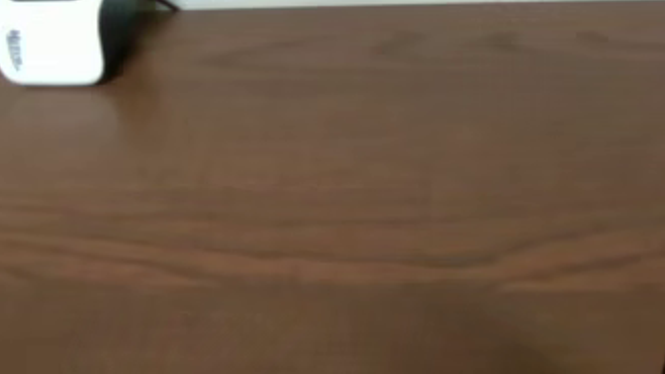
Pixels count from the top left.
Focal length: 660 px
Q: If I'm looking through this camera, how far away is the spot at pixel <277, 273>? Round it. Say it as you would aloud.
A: thirty-three centimetres
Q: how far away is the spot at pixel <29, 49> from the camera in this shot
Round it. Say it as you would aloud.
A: forty-eight centimetres
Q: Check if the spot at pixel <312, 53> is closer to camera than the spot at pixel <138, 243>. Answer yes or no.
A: no
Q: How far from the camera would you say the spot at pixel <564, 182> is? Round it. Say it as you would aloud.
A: thirty-nine centimetres
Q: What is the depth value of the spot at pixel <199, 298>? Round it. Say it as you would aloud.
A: thirty-two centimetres
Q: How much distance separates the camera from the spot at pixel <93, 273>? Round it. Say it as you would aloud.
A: thirty-four centimetres
